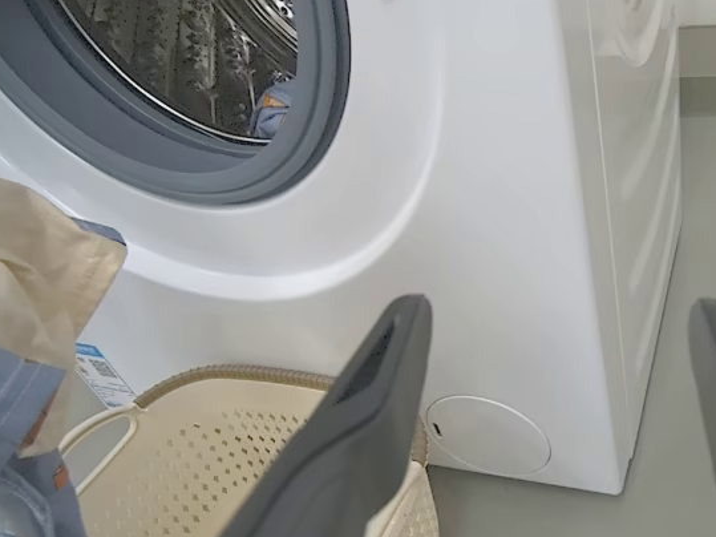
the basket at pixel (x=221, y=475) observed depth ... 660 mm
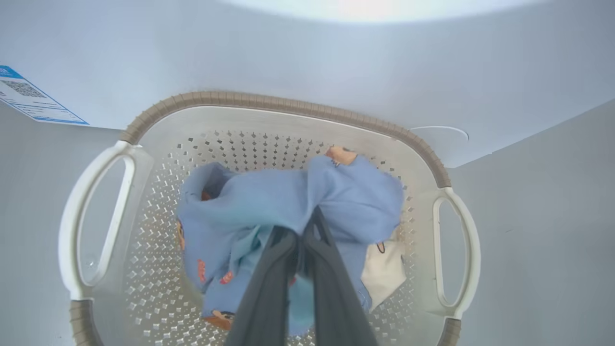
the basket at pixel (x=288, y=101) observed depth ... 205 mm
